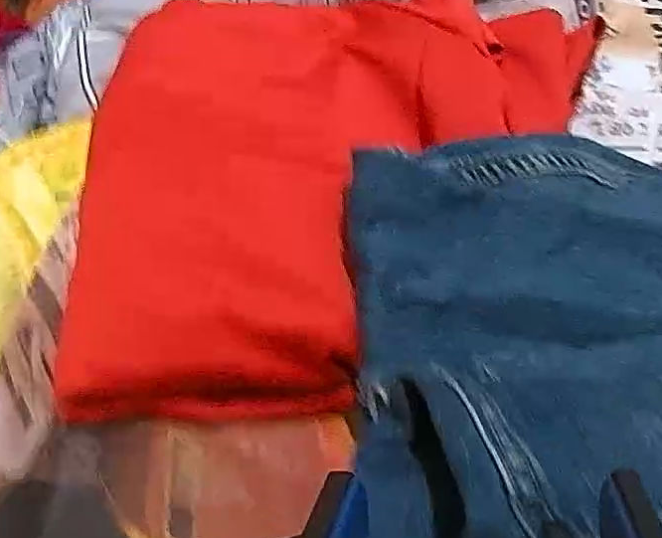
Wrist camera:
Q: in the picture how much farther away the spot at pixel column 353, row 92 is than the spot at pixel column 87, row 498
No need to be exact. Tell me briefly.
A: The gap is 98 millimetres.
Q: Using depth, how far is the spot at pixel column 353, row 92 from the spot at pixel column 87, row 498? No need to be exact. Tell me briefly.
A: Somewhere around 222 millimetres.
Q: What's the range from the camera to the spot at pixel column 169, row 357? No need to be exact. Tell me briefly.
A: 215 millimetres from the camera.
